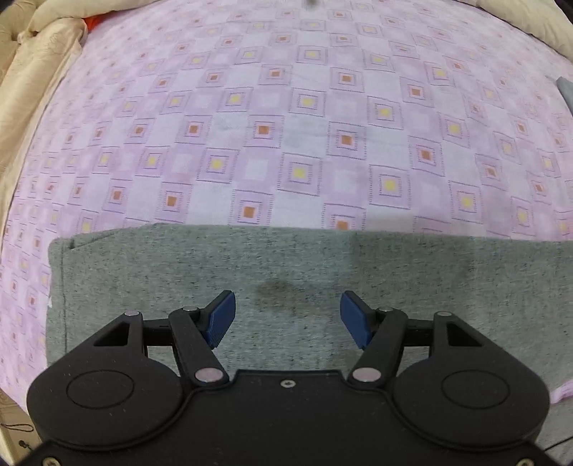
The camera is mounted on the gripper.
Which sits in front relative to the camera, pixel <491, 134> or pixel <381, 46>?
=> pixel <491, 134>
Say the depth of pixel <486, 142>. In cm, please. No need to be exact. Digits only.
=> 23
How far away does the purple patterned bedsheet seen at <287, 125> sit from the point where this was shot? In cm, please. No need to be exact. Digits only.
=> 26
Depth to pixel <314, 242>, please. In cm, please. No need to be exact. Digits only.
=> 23
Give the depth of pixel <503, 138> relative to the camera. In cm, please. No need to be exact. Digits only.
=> 23
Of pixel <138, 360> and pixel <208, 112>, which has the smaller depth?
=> pixel <138, 360>
